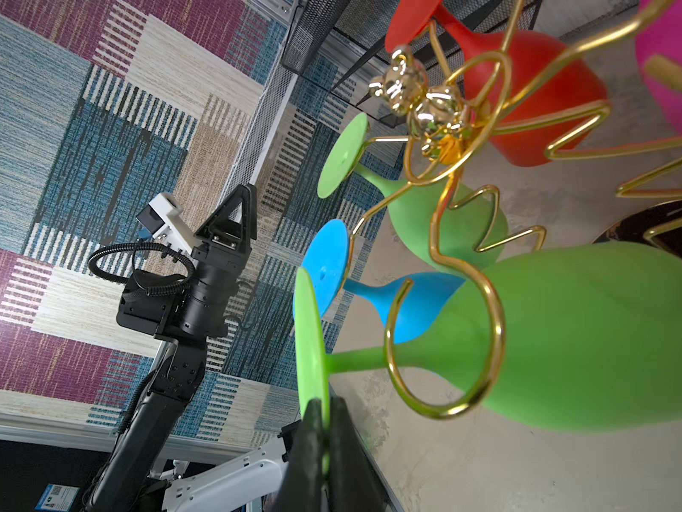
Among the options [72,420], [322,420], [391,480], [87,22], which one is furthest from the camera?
[72,420]

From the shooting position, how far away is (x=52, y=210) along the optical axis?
564 mm

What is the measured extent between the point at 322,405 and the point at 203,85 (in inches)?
29.61

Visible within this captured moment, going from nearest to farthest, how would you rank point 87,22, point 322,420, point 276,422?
point 322,420, point 87,22, point 276,422

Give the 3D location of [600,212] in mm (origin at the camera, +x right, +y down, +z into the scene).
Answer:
(299, -47, 351)

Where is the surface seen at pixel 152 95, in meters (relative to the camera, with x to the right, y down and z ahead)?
(-0.412, -0.327, 0.603)

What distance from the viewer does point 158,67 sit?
0.60 meters

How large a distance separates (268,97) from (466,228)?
0.60 metres

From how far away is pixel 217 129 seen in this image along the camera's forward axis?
2.171ft

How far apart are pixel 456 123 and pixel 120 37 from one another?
2.489 ft

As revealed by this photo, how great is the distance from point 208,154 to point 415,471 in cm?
71.4

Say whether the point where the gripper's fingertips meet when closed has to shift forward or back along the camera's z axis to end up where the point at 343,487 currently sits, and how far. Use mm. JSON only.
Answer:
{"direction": "back", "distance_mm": 33}

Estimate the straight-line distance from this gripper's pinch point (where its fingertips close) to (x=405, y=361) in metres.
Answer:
0.05

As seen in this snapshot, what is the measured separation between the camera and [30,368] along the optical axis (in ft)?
1.94

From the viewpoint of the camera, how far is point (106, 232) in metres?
0.61

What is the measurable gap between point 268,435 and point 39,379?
56.0 cm

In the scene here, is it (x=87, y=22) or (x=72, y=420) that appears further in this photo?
(x=72, y=420)

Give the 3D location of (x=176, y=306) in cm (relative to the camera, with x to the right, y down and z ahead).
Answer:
(-22.5, 6.4, 38.0)

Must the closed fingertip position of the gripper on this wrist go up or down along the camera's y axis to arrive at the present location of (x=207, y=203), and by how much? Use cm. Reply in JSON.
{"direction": "up", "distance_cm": 16.8}

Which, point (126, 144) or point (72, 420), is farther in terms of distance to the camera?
point (72, 420)

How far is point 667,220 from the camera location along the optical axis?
285 mm

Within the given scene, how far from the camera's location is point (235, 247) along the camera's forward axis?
35.4 centimetres

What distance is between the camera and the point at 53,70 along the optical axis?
1.746 feet

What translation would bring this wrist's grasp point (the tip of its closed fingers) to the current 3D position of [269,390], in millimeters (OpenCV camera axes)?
(-201, 309, 721)

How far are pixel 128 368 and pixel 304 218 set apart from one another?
0.55 meters

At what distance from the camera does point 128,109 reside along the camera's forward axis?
0.59 m

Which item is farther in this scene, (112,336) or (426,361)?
(112,336)
